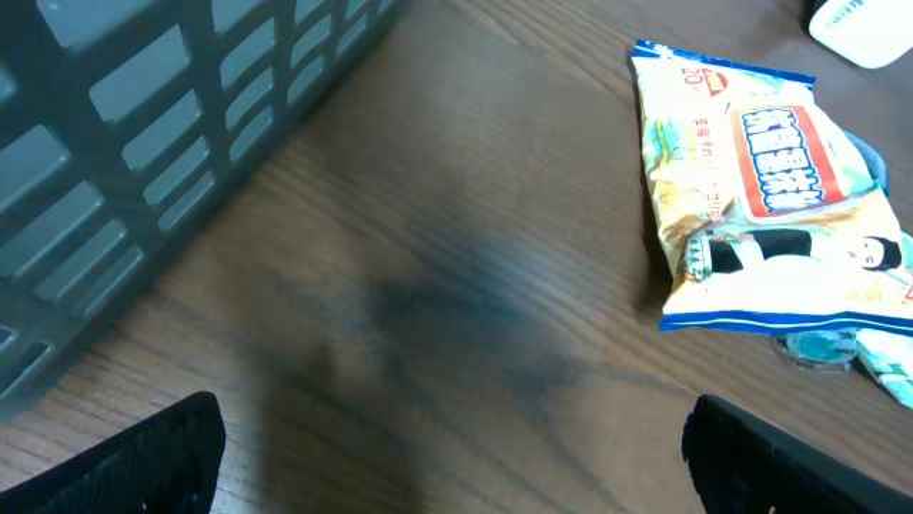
1. Is the snack bag @ (778, 226) inside 50cm of the manipulator's finger tips? (Y/N)
Y.
